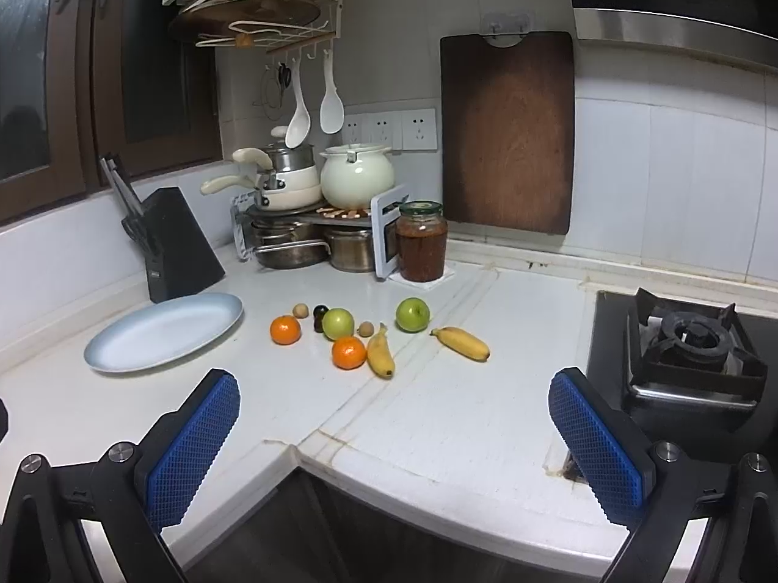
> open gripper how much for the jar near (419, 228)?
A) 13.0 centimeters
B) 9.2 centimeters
B
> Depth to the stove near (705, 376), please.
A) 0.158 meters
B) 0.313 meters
B
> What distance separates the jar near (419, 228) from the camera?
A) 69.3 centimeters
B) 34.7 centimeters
A
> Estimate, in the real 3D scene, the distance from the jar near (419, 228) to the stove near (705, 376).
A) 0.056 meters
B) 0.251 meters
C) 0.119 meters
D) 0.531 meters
D
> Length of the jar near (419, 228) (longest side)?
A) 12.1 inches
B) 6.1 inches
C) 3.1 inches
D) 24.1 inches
B
